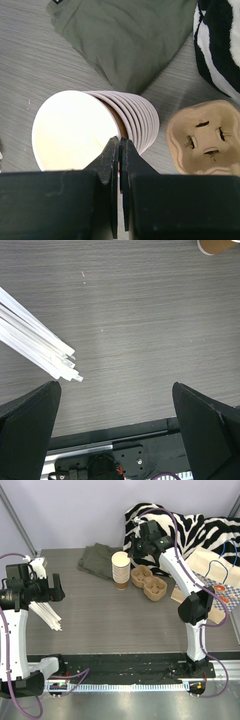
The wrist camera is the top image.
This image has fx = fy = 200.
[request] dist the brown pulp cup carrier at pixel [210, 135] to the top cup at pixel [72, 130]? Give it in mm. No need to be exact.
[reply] 212
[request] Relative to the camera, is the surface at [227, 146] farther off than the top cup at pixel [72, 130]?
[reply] yep
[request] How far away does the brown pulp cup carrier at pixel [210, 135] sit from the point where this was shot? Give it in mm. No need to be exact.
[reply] 296
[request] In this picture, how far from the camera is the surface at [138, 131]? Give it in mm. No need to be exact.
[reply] 198
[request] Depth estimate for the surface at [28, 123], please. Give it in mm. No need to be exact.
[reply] 485
